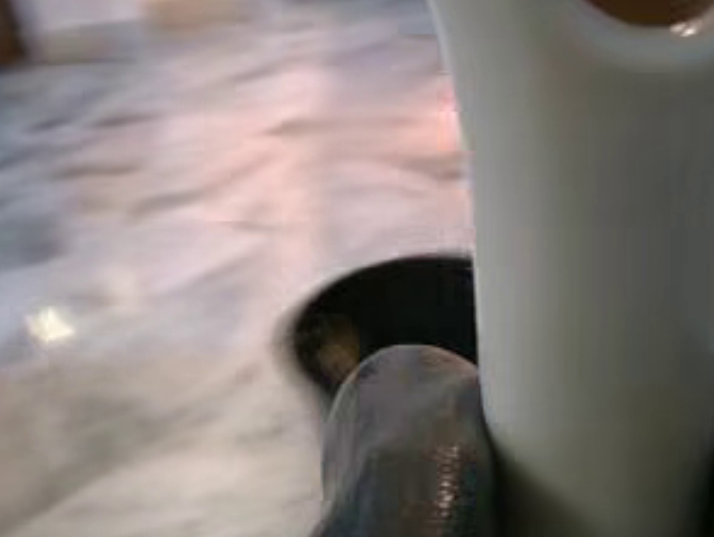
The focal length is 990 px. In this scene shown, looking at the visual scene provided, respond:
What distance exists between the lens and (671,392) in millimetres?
72

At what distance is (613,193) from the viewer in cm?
6.3

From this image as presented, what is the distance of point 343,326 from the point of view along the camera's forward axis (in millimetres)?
1128

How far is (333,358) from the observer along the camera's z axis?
1073 mm

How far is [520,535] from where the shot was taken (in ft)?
0.27
